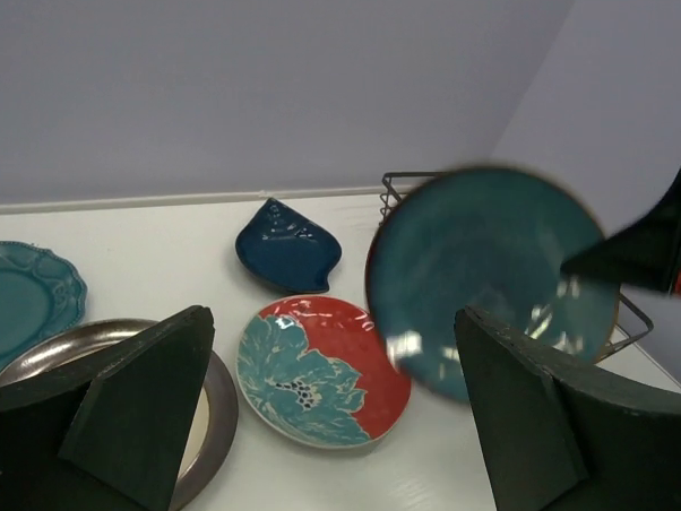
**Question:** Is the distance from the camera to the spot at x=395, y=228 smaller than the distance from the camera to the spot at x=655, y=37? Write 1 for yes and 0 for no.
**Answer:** 1

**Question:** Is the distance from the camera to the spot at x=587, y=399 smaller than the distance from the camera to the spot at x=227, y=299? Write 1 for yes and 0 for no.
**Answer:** 1

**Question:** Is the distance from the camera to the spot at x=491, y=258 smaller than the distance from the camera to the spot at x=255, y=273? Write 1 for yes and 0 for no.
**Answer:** 1

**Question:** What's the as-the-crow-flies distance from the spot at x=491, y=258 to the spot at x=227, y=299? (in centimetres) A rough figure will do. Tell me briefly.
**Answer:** About 35 cm.

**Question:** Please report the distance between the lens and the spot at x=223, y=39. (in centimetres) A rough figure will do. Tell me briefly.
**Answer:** Around 62 cm.

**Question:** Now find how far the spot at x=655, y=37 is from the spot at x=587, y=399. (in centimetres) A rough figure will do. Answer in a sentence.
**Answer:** I'd say 92 cm.

